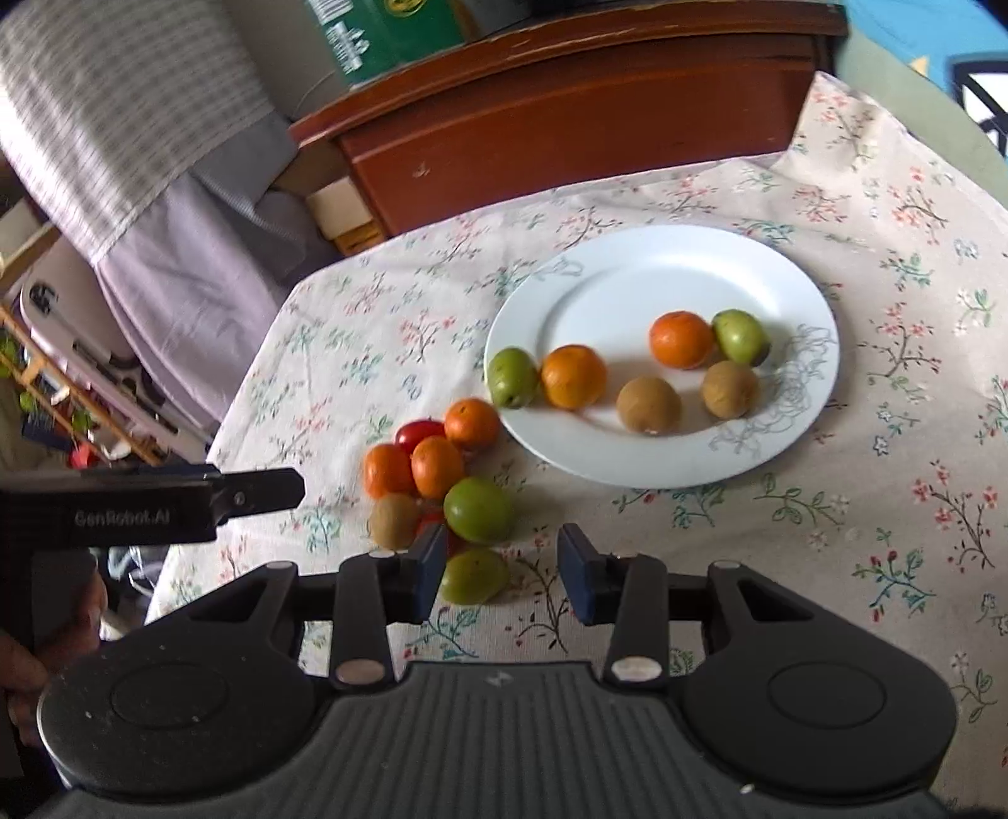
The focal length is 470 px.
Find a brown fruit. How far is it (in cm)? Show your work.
Location: (649, 405)
Edges: (616, 402), (681, 407)
Size in the image = √((681 - 616)² + (407 - 402)²) = 65 px
True size ≈ 3.1 cm
Depth = focal length · true size / size in the image = 470 · 3.1 / 65 = 22.4 cm
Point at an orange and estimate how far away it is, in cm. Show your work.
Location: (572, 373)
Edges: (540, 377), (605, 377)
Size in the image = 605 - 540 = 65 px
True size ≈ 3.2 cm
Depth = focal length · true size / size in the image = 470 · 3.2 / 65 = 23.1 cm
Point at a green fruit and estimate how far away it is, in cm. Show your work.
Location: (477, 507)
Edges: (451, 489), (508, 535)
Size in the image = √((508 - 451)² + (535 - 489)²) = 73 px
True size ≈ 3.4 cm
Depth = focal length · true size / size in the image = 470 · 3.4 / 73 = 21.9 cm
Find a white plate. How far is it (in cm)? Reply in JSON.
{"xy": [600, 297], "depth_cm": 29.2}
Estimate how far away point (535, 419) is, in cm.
24.0
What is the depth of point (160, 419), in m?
0.74
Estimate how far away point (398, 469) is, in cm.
24.0
